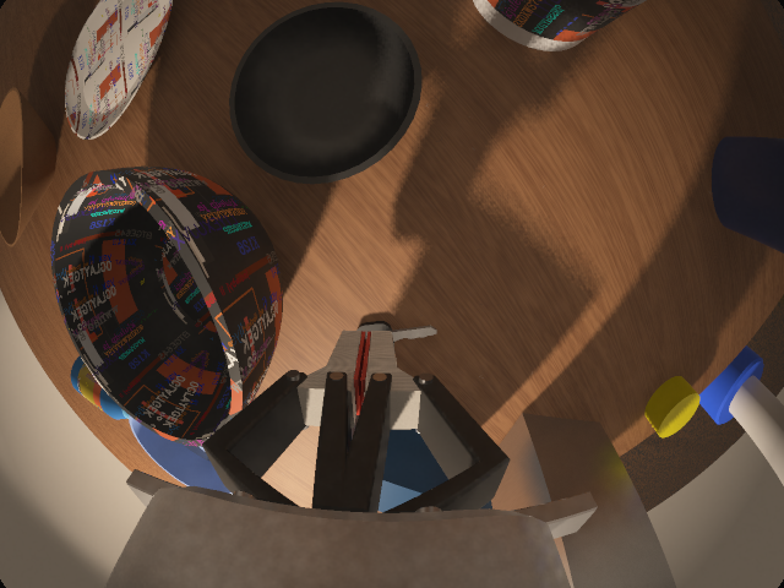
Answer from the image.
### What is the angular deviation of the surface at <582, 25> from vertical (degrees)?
0

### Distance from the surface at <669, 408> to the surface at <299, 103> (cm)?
32

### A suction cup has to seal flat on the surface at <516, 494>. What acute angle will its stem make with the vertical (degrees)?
90

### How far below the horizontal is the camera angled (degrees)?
67

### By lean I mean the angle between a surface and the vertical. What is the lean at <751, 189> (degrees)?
2

